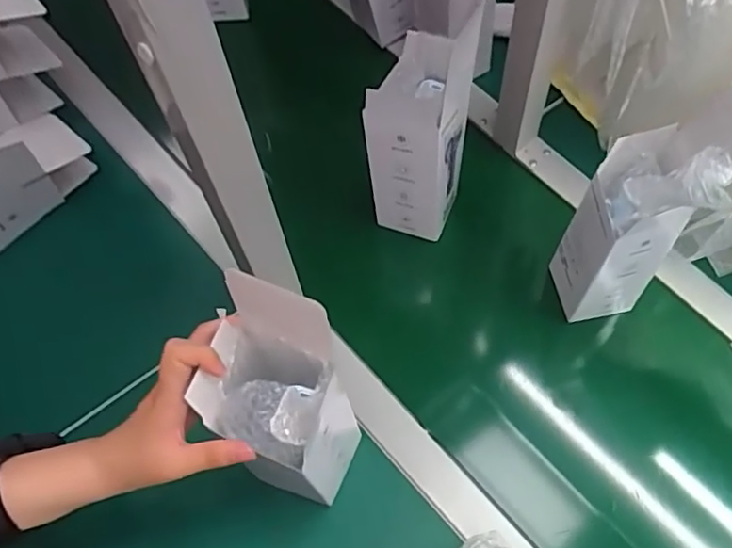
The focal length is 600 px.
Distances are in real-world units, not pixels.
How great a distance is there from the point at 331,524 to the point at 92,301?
370 millimetres

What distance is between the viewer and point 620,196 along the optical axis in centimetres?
49.7

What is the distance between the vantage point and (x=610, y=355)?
2.778 ft

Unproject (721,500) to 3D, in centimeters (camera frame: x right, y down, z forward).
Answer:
(54.0, 34.3, 81.6)

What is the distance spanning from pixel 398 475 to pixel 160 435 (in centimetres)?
22.7

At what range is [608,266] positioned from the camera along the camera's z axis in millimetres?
510

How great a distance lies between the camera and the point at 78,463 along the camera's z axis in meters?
0.403

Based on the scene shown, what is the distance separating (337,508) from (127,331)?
0.321 metres

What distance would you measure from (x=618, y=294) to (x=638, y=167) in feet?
0.441

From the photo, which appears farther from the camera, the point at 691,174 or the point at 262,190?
the point at 262,190

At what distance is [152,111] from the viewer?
0.815m

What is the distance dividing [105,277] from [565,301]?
19.71 inches

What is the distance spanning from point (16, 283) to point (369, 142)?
0.410m

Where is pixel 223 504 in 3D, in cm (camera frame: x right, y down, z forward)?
(-12.2, 20.3, 52.6)

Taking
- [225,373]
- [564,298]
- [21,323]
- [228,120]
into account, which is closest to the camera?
[225,373]

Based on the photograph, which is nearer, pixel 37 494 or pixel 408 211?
pixel 37 494

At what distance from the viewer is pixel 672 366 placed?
2.624 ft

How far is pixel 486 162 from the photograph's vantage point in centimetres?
77.2

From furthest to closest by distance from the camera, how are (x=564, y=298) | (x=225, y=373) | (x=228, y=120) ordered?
(x=564, y=298), (x=228, y=120), (x=225, y=373)

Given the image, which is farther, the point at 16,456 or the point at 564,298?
the point at 564,298

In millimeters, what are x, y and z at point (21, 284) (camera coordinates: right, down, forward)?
(-358, 17, 695)

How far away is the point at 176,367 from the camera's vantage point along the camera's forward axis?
1.275ft

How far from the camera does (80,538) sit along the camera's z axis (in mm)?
512
